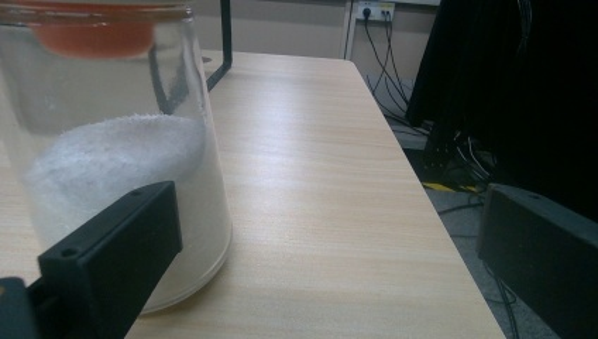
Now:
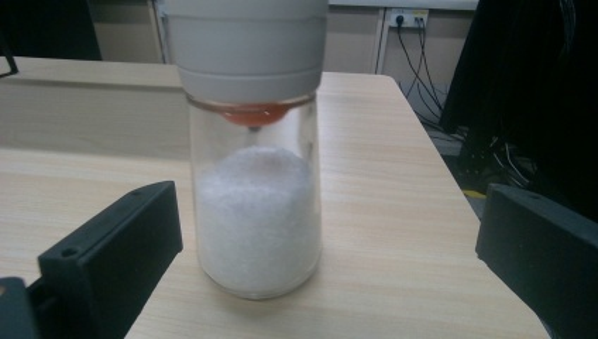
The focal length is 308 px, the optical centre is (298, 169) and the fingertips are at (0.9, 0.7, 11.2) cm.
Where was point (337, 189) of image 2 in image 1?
[273, 174]
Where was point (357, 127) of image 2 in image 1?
[308, 108]
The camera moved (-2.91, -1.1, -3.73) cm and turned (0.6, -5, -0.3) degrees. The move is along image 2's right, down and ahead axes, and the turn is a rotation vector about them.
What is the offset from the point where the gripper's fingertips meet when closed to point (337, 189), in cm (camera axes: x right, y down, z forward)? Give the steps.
Match in image 1: (273, 174)
Lens distortion: small
Without the rotation = (273, 174) rotated by (-0.6, 5, 0.3) degrees = (300, 177)
Parallax in x = 300 - 337 = -37 px
Pixels from centre = 300 - 298 = 2 px
Depth = (focal length * move right - pixels from centre * move ahead) / parallax = (308 * (-2.91) - 2 * (-3.73)) / (-37) = (-896.28 - (-7.46)) / (-37) = -888.82 / (-37) = 24.0 cm
Right of the camera = (x - centre x) * depth / focal length = (337 - 298) * 24.0 / 308 = 3.0 cm
Down from the camera = (y - centre y) * depth / focal length = (189 - 169) * 24.0 / 308 = 1.6 cm
Offset = (right, down, depth) - fingertips = (3.0, 1.6, 24.0) - (0.9, 0.7, 11.2) = (2.1, 0.9, 12.8) cm
Is that point where the fingertips would close? no
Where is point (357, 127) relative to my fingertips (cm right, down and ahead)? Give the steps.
Match in image 1: (308, 108)
Lens distortion: small
Without the rotation = (308, 108) rotated by (-0.6, 5, 0.3) degrees = (335, 111)
Parallax in x = 335 - 357 = -22 px
Pixels from centre = 335 - 298 = 37 px
Depth = (focal length * move right - pixels from centre * move ahead) / parallax = (308 * (-2.91) - 37 * (-3.73)) / (-22) = (-896.28 - (-138.01)) / (-22) = -758.27 / (-22) = 34.5 cm
Right of the camera = (x - centre x) * depth / focal length = (357 - 298) * 34.5 / 308 = 6.6 cm
Down from the camera = (y - centre y) * depth / focal length = (127 - 169) * 34.5 / 308 = -4.7 cm
Offset = (right, down, depth) - fingertips = (6.6, -4.7, 34.5) - (0.9, 0.7, 11.2) = (5.7, -5.4, 23.3) cm
Is that point where the fingertips would close? no
